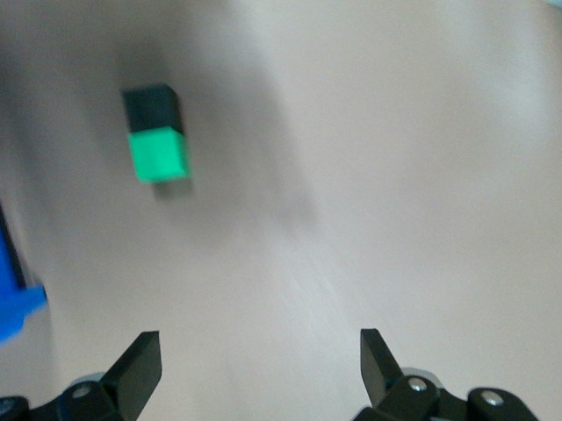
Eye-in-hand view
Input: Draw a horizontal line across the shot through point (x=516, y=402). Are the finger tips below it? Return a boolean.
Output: False.
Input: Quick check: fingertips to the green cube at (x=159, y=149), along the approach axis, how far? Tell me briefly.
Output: Close to 10.2cm.
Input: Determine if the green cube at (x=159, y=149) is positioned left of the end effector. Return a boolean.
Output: true
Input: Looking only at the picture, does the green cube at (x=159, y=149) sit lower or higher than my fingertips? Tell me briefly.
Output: The green cube at (x=159, y=149) is higher in the picture.
